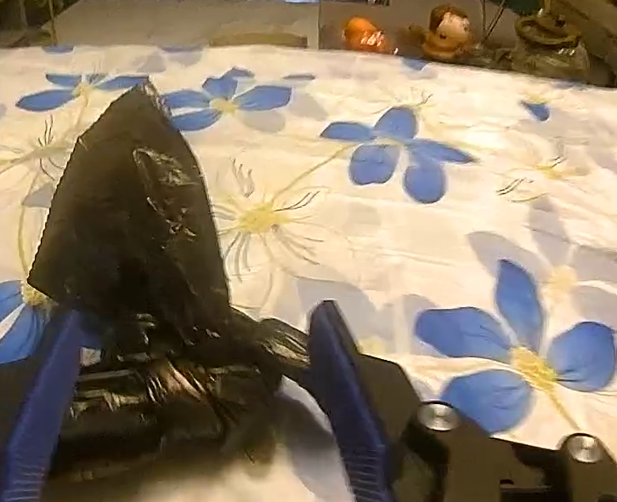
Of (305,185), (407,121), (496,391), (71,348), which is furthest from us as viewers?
(407,121)

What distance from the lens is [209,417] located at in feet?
0.49

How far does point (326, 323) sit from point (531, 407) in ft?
0.41

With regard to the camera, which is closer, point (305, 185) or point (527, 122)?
point (305, 185)

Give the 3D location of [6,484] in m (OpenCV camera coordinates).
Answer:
(-0.041, 0.036, 0.062)

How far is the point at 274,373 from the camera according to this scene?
0.535 feet

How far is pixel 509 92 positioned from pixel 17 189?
0.38 metres

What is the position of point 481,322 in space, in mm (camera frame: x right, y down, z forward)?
(78, 32, 224)

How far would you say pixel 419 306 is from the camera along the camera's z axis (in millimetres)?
229

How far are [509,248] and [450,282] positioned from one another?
0.05m

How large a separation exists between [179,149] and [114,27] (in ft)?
8.62

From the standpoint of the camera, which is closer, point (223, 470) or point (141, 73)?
point (223, 470)

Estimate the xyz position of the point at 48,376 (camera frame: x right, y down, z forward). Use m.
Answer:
(-0.047, 0.024, 0.086)

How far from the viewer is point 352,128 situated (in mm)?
341

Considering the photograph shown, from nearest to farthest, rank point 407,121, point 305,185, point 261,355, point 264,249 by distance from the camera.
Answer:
point 261,355 < point 264,249 < point 305,185 < point 407,121

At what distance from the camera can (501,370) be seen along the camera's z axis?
204mm

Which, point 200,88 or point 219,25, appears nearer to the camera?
point 200,88

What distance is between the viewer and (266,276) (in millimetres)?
234

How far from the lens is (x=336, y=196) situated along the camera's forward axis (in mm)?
284

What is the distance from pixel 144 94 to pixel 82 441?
113 millimetres

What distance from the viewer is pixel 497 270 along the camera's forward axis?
0.25 metres

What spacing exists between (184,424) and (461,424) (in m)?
0.09

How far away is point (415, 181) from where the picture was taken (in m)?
0.30
